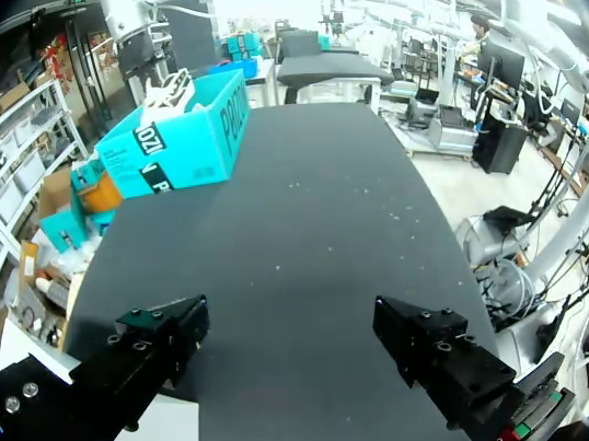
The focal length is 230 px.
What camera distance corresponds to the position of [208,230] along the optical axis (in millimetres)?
364

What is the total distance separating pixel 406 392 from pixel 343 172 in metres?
0.384

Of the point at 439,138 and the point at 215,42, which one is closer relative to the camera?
the point at 215,42

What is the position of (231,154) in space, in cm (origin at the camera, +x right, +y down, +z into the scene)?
(-13.3, -13.9, 46.6)

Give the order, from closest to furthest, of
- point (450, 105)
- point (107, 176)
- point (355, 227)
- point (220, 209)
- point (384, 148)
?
point (355, 227) → point (220, 209) → point (384, 148) → point (107, 176) → point (450, 105)

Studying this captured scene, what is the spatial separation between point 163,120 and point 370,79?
47.86 inches

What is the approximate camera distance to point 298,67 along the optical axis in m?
1.287

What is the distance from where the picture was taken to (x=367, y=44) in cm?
346.5

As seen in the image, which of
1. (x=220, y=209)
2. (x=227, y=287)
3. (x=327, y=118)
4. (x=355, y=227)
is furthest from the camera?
(x=327, y=118)

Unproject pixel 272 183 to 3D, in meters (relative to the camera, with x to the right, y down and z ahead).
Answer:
(-0.042, -0.070, 0.432)

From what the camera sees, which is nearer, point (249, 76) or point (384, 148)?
point (384, 148)

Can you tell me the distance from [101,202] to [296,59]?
6.147 feet

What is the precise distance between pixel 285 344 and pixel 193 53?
179.7 cm

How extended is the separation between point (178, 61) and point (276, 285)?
1.760m

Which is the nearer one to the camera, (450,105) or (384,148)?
(384,148)

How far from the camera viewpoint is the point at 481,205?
1.320m

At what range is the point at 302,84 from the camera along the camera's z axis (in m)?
1.168

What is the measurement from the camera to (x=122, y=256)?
337 millimetres

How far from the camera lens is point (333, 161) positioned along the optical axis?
465 mm

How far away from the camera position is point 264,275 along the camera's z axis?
0.302 metres

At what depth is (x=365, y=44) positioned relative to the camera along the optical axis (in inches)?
137.30

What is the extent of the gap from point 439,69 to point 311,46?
123.5 centimetres

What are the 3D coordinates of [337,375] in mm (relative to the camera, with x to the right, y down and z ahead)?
(48, 168, 207)
